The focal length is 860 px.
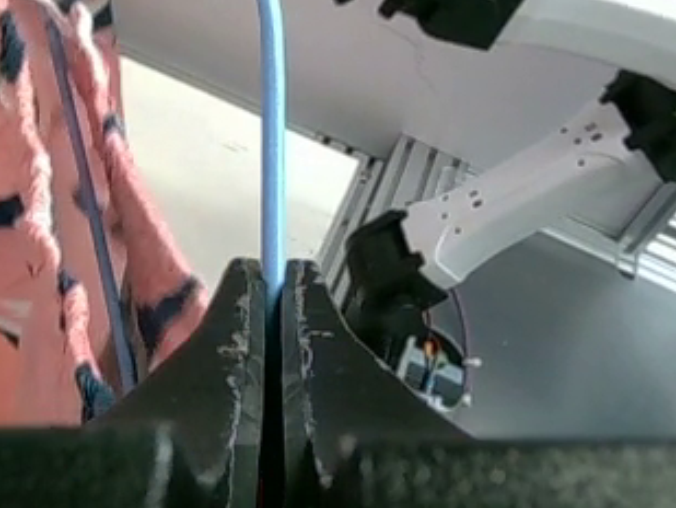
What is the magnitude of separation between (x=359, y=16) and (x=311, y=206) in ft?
0.73

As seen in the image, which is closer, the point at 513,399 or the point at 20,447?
the point at 20,447

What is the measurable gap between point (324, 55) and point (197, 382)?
0.93 metres

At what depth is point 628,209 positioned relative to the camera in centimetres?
100.0

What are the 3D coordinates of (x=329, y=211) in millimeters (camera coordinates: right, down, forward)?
(-11, -49, 933)

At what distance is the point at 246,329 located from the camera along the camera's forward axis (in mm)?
107

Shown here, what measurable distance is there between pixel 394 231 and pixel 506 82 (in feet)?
1.05

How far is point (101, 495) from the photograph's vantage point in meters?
0.03

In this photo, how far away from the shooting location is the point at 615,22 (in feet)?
1.71

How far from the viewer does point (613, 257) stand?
3.316ft

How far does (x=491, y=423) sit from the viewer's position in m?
0.82

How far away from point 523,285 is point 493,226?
0.942ft

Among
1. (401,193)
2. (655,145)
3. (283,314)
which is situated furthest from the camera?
(401,193)

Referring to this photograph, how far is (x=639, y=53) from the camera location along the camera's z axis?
54.8 centimetres

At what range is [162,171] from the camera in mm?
891

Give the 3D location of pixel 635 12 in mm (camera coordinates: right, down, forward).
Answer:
(182, -149, 519)

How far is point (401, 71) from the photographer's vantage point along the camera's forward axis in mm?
973

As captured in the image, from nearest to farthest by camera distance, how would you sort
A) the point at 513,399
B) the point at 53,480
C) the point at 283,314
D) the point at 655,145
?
the point at 53,480
the point at 283,314
the point at 655,145
the point at 513,399

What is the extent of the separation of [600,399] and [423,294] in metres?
0.27

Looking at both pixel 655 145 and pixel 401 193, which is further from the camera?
pixel 401 193

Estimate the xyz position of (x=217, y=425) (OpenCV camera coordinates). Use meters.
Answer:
(-0.011, 0.015, 0.079)

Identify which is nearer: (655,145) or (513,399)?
(655,145)

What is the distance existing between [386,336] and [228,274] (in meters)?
0.63
